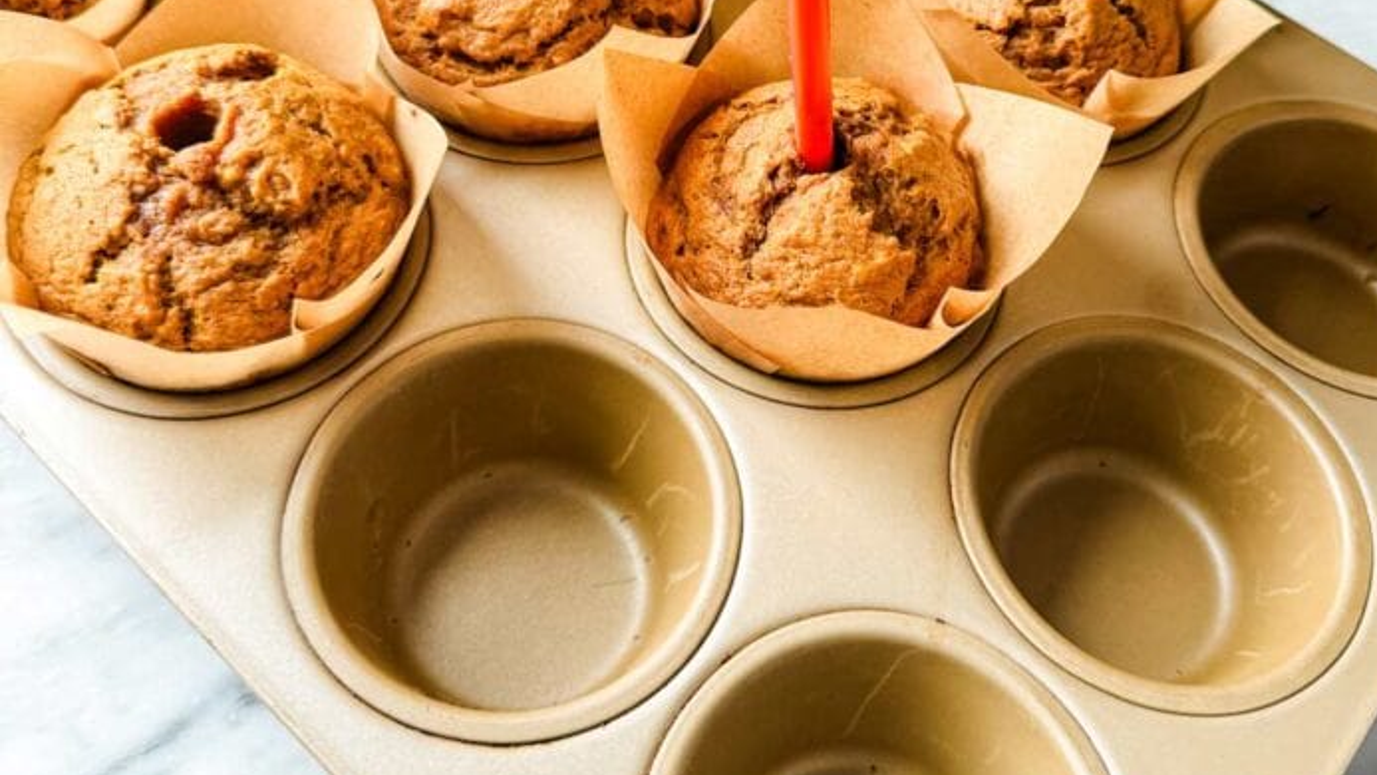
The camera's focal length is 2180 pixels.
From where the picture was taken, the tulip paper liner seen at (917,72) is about 388 millimeters away.
